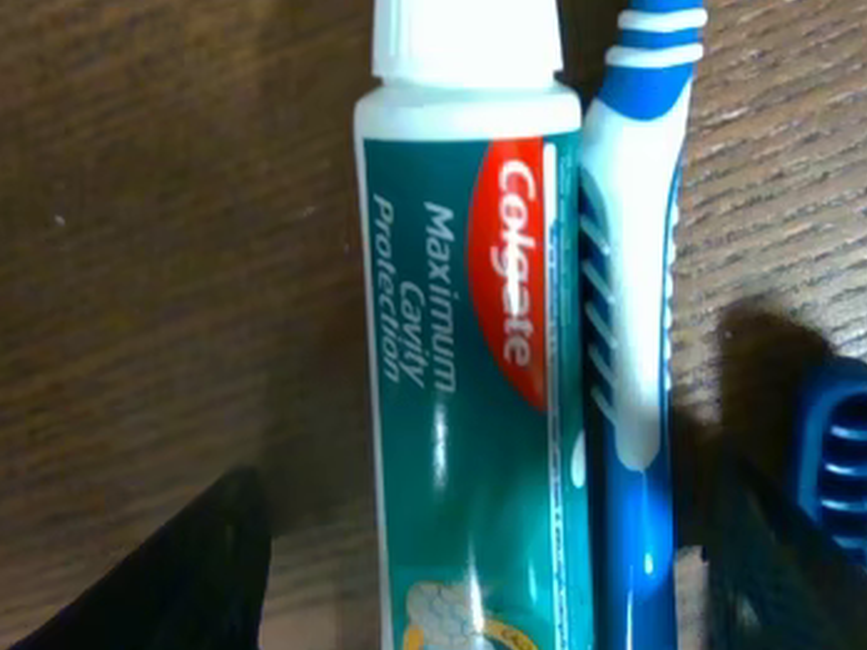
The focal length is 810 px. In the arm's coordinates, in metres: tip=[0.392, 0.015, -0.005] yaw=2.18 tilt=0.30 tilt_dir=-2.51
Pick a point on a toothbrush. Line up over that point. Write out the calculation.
Toothbrush: pixel (631, 138)
Spot straight below the gripper: (454, 510)
Error right in the picture ≈ 0.017 m
Error up in the picture ≈ 0.044 m
Picture right, in the arm's axes = (cos(yaw), sin(yaw)) = (cos(2.18), sin(2.18)) = (-0.572, 0.820)
Picture up, in the arm's axes = (-sin(yaw), cos(yaw)) = (-0.820, -0.572)
Move = error right * picture right + error up * picture up = 0.017 * (-0.572, 0.820) + 0.044 * (-0.820, -0.572) = (-0.046, -0.011) m
Target = tip + move = (0.392, 0.015) + (-0.046, -0.011) = (0.346, 0.004) m
Distance to move = sqrt((-0.046)^2 + (-0.011)^2) = 0.047 m
Lined up before the move (within 0.02 m)? 0.047 >= 0.02, so no
